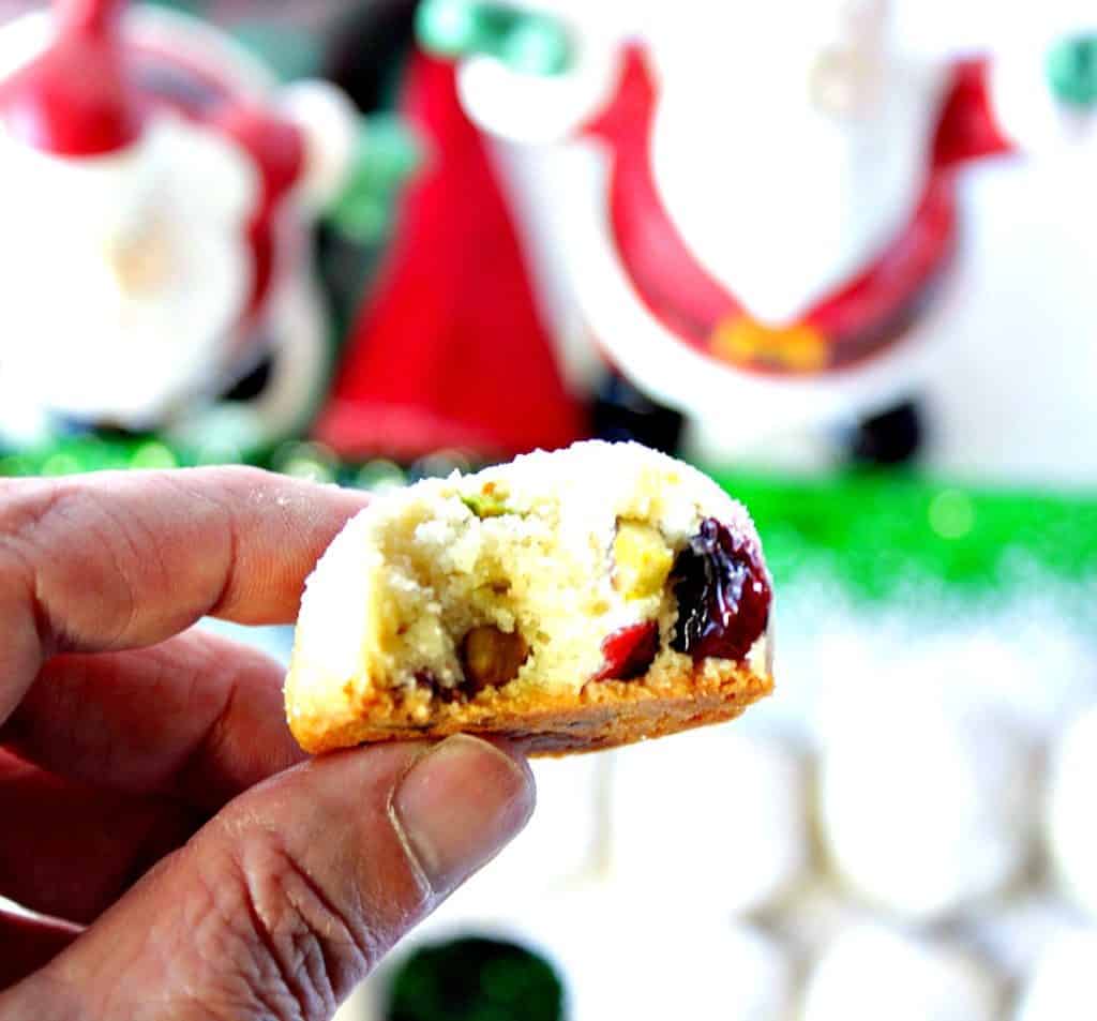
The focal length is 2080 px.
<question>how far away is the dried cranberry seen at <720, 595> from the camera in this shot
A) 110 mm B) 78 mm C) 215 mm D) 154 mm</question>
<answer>C</answer>
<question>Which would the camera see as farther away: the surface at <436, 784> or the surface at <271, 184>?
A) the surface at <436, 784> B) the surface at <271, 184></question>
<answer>B</answer>
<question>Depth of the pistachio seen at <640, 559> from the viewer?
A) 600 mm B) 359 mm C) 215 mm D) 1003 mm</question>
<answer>C</answer>
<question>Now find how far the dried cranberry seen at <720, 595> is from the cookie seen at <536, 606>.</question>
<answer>19 mm.</answer>
